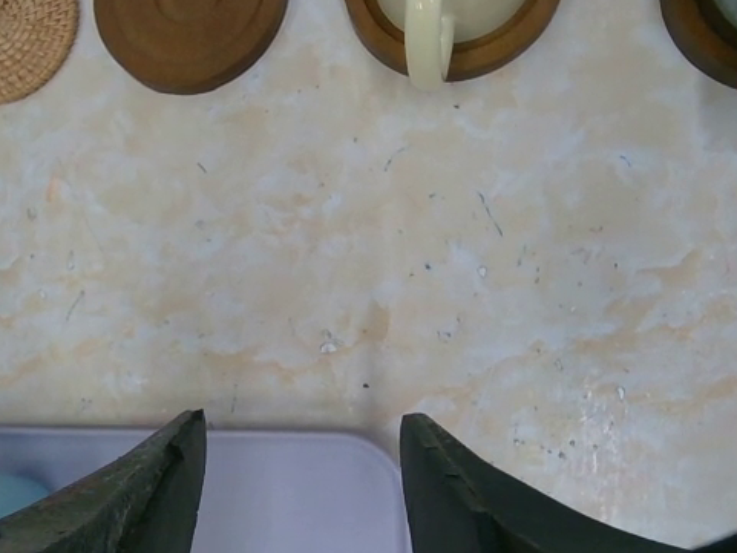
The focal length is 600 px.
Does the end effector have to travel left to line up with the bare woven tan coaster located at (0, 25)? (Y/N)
Y
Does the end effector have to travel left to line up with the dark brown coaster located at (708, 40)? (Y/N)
N
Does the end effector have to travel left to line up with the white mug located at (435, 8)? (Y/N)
N
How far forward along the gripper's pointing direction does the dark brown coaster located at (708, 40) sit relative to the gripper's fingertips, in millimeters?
~193 millimetres
